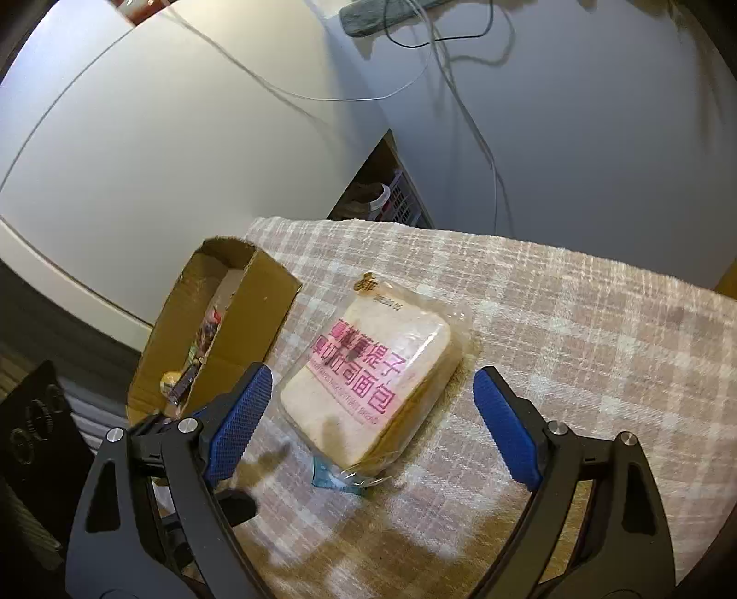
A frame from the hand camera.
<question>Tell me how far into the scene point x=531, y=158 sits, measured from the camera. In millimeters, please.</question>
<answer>470 mm</answer>
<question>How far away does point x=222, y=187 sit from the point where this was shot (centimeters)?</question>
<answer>36.4 cm</answer>
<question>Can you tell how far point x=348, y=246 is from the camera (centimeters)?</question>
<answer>26.2 cm</answer>
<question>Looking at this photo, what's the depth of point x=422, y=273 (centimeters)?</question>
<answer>21.1 cm</answer>
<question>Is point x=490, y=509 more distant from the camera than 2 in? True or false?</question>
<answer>True</answer>
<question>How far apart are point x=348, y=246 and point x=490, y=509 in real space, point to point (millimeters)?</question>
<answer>238 mm</answer>
